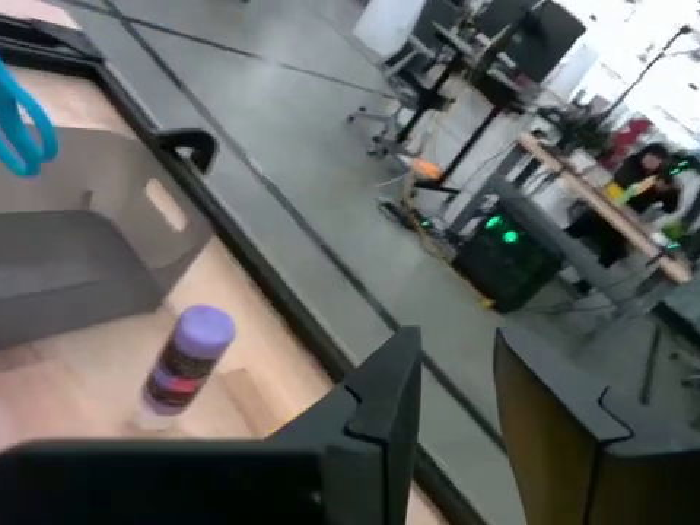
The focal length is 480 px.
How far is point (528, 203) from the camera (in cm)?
293.6
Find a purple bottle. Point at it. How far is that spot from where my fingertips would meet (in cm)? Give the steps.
Where the fingertips would meet: at (460, 345), depth ≈ 10.9 cm
Purple bottle: at (204, 328), depth ≈ 28.1 cm
Ahead = object depth - fingertip depth = 28.1 - 10.9 = 17.2 cm
Right of the fingertips ≈ -13.5 cm
Down from the fingertips ≈ 2.0 cm
Total distance = sqrt(ahead^2 + right^2 + down^2) = sqrt(17.2^2 + (-13.5)^2 + 2.0^2) = 22.0 cm
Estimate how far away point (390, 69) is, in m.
3.601
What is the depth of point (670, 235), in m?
2.717
